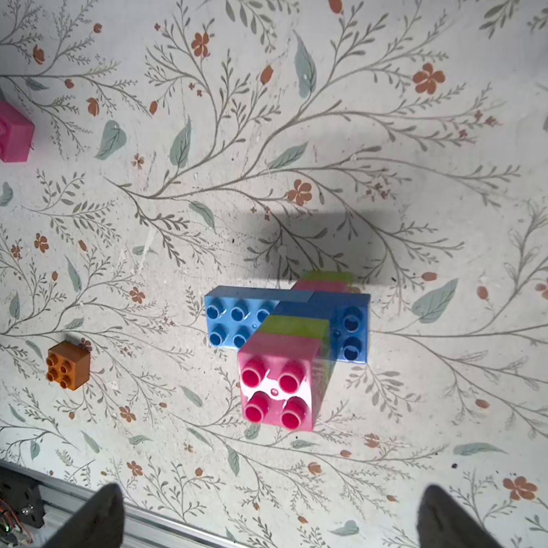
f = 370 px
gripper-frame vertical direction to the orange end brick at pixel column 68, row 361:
Down.
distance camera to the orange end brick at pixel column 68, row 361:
34 centimeters.
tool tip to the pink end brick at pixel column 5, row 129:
32 centimeters.
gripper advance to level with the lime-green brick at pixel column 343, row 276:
17 centimeters.
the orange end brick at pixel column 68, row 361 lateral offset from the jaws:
Left 19 centimeters.
